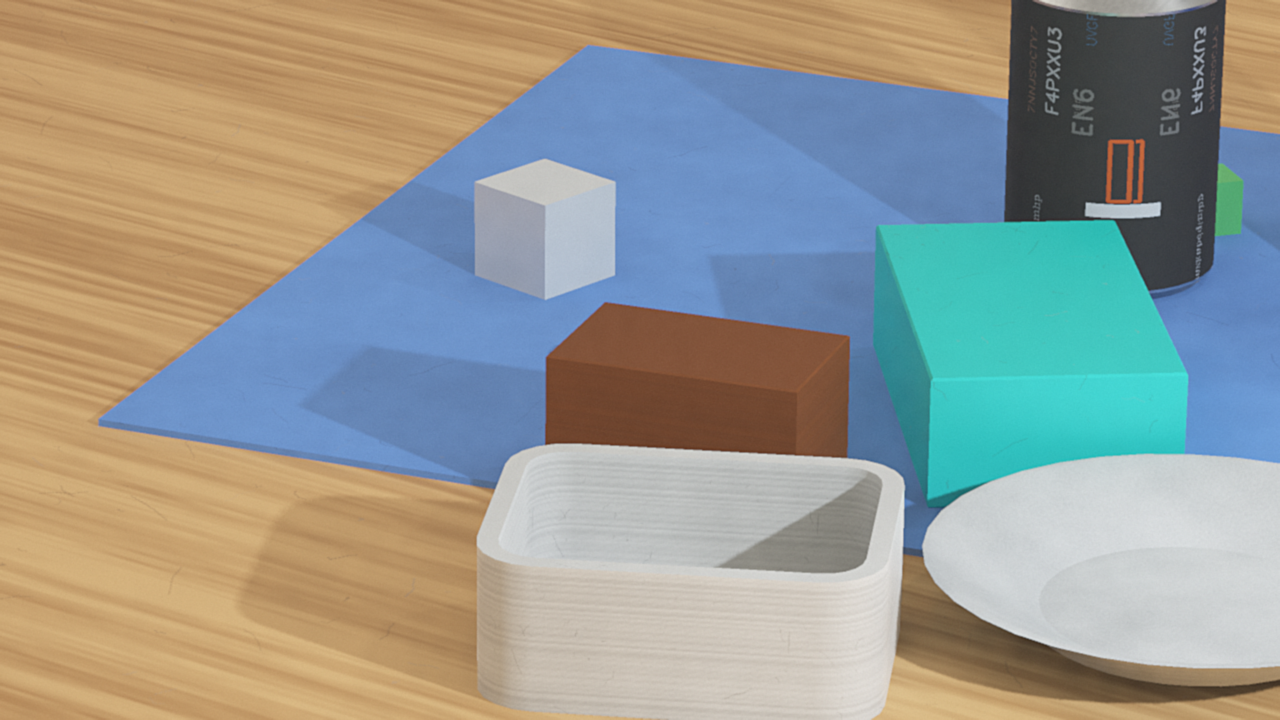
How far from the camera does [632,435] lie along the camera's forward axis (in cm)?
172.2

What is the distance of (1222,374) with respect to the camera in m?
1.85

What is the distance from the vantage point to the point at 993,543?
1686mm

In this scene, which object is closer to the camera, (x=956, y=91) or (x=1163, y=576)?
(x=1163, y=576)

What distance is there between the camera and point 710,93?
6.982 ft

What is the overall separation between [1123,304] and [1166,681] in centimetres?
20.5

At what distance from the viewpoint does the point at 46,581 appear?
1.69 m

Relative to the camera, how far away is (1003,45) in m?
2.19

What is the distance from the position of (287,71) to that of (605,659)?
0.61 metres

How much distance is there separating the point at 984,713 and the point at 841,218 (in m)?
0.42

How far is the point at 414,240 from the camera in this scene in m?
1.97

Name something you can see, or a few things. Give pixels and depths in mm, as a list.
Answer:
- block (544, 228): 1907 mm
- tray (689, 613): 1590 mm

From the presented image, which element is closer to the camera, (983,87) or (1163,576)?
(1163,576)

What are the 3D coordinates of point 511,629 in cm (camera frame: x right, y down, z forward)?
(-3.7, 7.8, 159.9)

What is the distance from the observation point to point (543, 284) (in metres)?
1.92

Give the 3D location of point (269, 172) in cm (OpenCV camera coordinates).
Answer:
(-13.7, -6.9, 204.6)

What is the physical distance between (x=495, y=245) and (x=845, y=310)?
0.12 meters

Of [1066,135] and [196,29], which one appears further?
[196,29]
